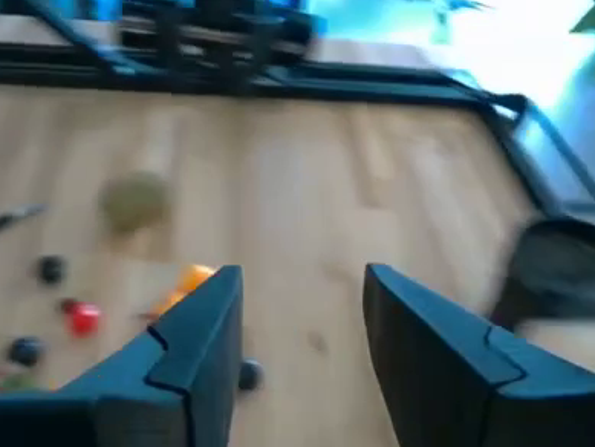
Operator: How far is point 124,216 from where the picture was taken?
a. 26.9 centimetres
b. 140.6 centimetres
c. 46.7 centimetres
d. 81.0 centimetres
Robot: c. 46.7 centimetres
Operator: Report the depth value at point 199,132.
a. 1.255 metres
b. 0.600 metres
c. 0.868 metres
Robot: b. 0.600 metres
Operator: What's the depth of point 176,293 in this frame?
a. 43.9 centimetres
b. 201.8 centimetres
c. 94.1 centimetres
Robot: a. 43.9 centimetres
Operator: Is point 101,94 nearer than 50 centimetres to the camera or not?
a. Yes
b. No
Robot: b. No
